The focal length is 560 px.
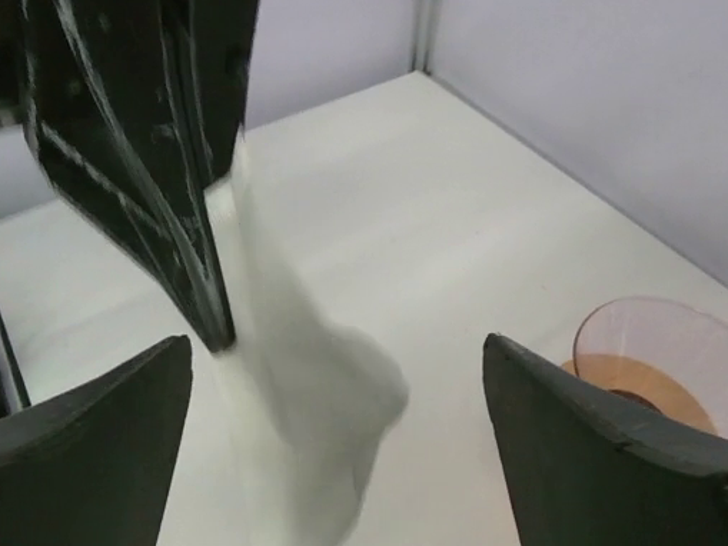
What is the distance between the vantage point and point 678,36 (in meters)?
0.606

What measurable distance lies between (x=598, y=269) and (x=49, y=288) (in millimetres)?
631

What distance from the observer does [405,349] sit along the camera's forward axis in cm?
57.7

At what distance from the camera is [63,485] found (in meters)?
0.079

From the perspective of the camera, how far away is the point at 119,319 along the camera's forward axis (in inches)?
23.14

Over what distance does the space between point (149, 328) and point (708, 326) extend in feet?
1.634

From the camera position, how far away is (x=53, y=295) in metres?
0.605

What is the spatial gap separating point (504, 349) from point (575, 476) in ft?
0.140

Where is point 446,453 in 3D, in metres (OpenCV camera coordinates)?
(0.075, 0.164, 0.506)

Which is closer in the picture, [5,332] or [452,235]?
[5,332]

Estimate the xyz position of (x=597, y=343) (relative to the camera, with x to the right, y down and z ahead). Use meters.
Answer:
(0.151, 0.046, 0.367)

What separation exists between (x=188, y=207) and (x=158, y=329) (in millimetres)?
478

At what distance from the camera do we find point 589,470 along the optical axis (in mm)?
88

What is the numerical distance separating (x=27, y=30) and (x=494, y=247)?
60.4cm

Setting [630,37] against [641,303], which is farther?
[630,37]

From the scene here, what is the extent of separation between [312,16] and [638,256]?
0.545 metres

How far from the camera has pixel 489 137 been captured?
2.710ft

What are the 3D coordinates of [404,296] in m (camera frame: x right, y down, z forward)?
(0.044, 0.026, 0.624)

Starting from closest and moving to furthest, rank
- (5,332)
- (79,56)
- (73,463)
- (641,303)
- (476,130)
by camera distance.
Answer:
(73,463) < (79,56) < (641,303) < (5,332) < (476,130)

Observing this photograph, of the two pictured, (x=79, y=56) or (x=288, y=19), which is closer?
(x=79, y=56)

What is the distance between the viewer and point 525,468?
0.387 ft

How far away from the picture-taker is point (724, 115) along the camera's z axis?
599 millimetres

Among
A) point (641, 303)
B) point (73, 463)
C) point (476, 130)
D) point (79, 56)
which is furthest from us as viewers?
point (476, 130)
